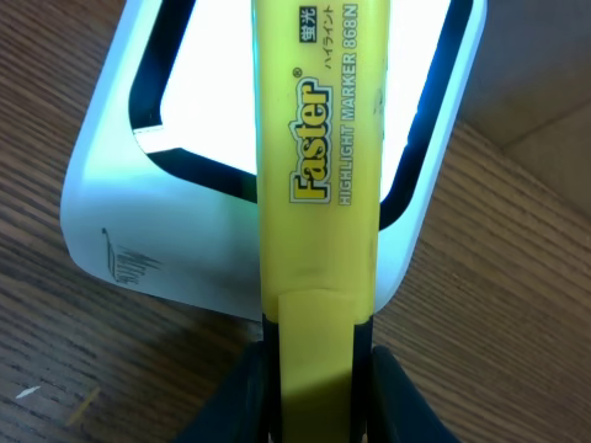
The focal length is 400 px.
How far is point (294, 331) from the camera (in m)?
0.079
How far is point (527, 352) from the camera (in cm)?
19.5
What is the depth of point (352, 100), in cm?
6.9
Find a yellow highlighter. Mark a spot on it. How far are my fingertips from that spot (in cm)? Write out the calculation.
Where the fingertips would meet: pixel (321, 366), depth ≈ 9.5 cm
Yellow highlighter: pixel (321, 37), depth ≈ 6.6 cm
Ahead = object depth − fingertip depth = 6.6 − 9.5 = -2.9 cm
Right of the fingertips ≈ 0.0 cm
Down from the fingertips ≈ -6.5 cm
Distance = √(ahead² + right² + down²) = √((-2.9)² + 0.0² + (-6.5)²) = 7.1 cm
